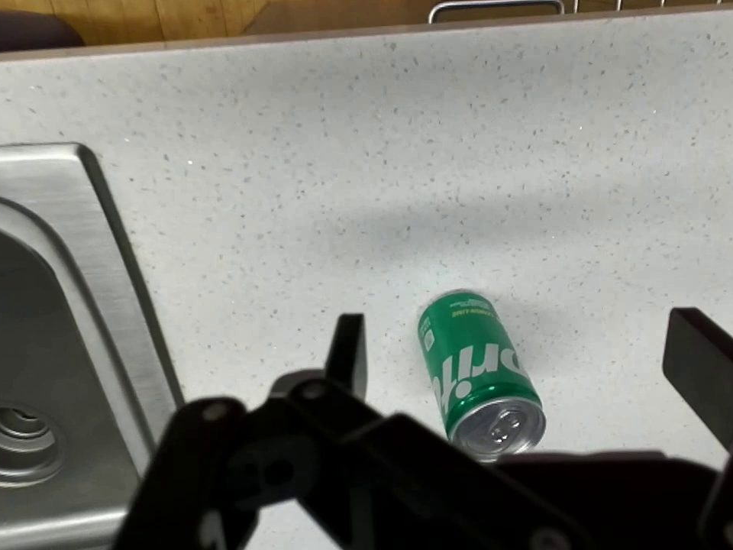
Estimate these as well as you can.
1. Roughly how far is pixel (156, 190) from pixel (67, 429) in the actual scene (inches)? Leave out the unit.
14.3
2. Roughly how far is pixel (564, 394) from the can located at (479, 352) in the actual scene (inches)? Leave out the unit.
6.4
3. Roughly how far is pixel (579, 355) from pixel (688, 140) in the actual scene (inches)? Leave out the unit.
6.9
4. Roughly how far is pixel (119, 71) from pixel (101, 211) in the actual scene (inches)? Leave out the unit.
3.1
